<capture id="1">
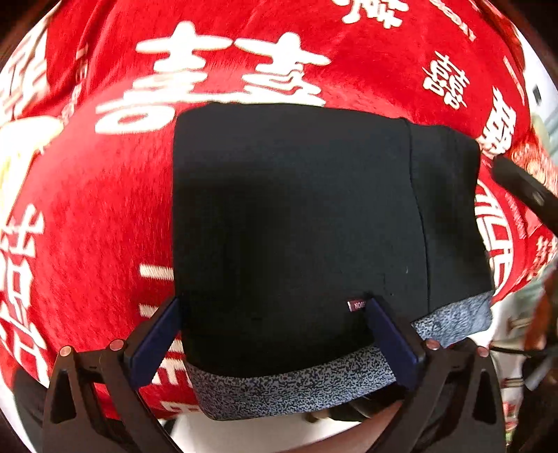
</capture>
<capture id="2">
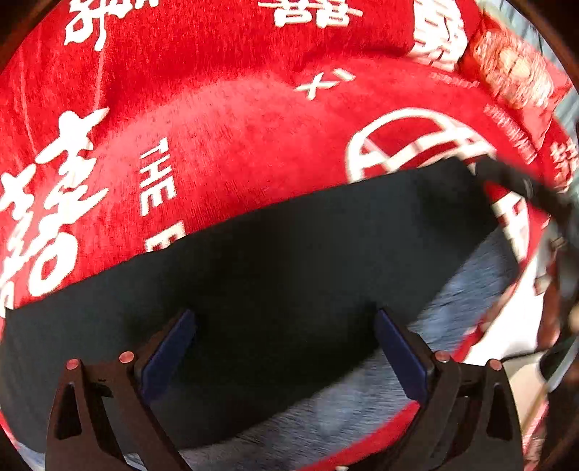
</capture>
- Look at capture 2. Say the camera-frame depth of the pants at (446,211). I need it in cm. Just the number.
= 14.1
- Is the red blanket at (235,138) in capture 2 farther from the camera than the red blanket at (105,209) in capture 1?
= yes
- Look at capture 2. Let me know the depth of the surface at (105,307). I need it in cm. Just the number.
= 10.2
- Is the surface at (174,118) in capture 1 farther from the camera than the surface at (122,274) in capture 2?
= yes
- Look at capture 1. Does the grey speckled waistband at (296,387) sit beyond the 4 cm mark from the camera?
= yes
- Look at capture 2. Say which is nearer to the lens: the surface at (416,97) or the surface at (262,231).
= surface at (262,231)
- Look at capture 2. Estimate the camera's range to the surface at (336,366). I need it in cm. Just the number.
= 10.2
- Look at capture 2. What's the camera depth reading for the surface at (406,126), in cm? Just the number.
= 21.6
